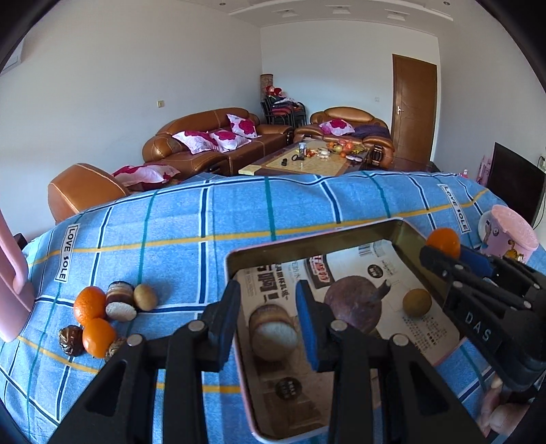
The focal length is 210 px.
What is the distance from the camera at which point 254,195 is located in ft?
0.82

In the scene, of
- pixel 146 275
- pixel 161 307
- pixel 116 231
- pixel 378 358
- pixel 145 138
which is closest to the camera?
pixel 378 358

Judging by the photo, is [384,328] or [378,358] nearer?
[378,358]

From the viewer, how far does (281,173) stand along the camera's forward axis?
1.33m

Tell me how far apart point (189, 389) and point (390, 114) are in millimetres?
4295

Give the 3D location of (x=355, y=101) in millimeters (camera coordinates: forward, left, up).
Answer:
(3053, -1626, 2429)

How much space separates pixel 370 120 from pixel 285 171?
8.579 ft

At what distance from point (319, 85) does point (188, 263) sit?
4219 millimetres

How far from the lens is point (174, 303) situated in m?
0.18

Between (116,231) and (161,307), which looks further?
(116,231)

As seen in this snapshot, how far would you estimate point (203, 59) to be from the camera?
216.9 cm

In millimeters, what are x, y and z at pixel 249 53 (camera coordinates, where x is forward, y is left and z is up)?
(2886, 341, 3437)

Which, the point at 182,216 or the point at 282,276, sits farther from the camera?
the point at 182,216

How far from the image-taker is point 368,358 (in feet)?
0.20

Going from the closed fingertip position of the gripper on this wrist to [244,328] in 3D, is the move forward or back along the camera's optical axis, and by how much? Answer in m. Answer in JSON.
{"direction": "forward", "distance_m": 0.030}

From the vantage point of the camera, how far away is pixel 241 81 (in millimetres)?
3000

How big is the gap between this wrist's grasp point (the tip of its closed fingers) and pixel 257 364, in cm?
6.6

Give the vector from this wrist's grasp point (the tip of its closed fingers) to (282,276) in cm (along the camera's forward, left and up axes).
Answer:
(7.0, -1.5, -0.7)

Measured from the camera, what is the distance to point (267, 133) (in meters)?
2.91

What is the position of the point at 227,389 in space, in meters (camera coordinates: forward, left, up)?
(0.120, 0.029, -0.115)

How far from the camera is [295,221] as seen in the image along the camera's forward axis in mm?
237

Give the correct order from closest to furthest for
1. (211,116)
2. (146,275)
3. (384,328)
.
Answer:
1. (384,328)
2. (146,275)
3. (211,116)

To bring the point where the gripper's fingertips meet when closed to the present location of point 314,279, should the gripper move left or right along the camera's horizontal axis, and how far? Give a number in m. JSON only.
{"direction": "right", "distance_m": 0.047}

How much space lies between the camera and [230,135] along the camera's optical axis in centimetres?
223.9

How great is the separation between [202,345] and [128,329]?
15.1 cm

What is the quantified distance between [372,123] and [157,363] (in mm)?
3780

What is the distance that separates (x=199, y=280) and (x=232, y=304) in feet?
0.40
